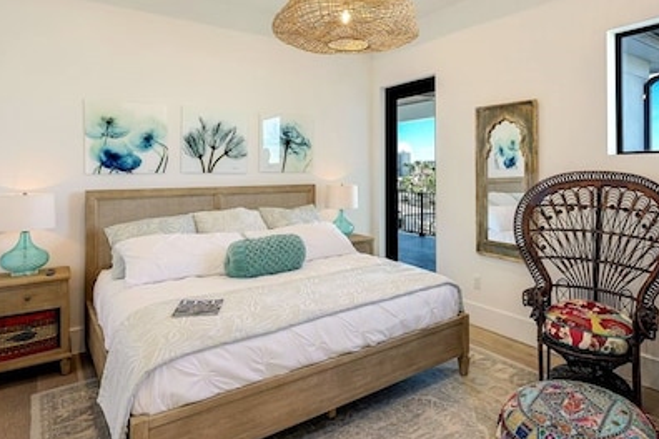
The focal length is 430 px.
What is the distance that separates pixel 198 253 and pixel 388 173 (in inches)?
98.2

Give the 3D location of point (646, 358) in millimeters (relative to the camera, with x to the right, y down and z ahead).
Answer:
(2105, 910, 2743)

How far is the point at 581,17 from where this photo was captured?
2796mm

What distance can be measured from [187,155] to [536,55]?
3108 millimetres

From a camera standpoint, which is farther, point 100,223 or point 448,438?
point 100,223

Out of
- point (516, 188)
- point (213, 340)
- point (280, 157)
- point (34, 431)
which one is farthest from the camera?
point (280, 157)

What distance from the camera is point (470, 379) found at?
2985 mm

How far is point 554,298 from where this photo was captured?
318 centimetres

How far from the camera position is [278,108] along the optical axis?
14.4 ft

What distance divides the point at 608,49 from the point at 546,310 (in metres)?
1.85

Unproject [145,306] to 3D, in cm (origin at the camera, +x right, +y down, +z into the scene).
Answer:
(-96, 44, 252)

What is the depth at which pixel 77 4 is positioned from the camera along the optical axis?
3.48 meters

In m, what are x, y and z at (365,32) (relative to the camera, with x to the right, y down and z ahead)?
(0.22, -1.12, 2.43)

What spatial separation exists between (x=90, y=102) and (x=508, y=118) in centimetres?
340

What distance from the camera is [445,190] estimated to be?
4.17 m

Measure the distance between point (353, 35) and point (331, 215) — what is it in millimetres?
2349

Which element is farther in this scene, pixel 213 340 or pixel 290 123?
pixel 290 123

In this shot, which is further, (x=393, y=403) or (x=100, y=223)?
(x=100, y=223)

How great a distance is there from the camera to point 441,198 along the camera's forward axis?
4210mm

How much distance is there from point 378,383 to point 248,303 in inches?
35.2

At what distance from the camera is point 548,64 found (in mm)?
3064

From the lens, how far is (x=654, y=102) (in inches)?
106

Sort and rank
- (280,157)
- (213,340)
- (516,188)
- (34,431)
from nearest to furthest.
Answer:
(213,340) → (34,431) → (516,188) → (280,157)
